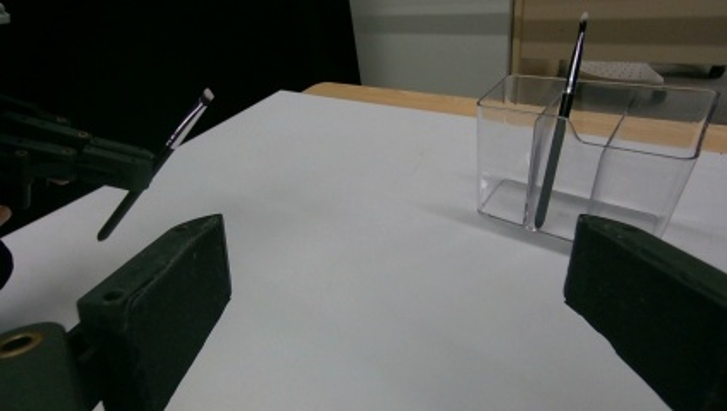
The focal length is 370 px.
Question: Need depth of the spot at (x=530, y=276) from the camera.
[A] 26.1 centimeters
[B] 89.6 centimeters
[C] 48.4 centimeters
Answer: A

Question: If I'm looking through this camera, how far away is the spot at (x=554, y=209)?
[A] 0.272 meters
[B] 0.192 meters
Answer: A

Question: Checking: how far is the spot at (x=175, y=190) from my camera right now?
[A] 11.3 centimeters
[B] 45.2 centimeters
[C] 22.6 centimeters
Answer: B

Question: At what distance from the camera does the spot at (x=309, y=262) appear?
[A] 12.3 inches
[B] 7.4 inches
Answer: A

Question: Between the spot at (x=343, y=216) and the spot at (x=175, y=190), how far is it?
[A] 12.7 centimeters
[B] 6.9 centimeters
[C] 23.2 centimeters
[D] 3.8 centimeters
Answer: C

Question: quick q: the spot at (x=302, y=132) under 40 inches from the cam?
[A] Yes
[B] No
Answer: A

